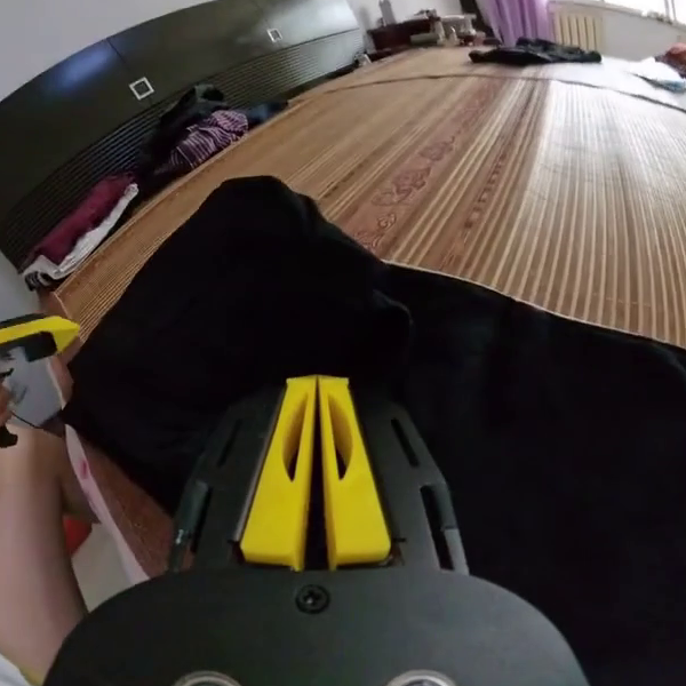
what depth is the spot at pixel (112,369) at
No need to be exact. 260 millimeters
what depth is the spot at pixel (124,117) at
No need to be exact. 847 millimeters
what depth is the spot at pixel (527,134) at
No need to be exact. 404 millimeters
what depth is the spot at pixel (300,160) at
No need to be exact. 546 millimeters
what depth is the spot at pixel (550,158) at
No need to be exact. 350 millimeters
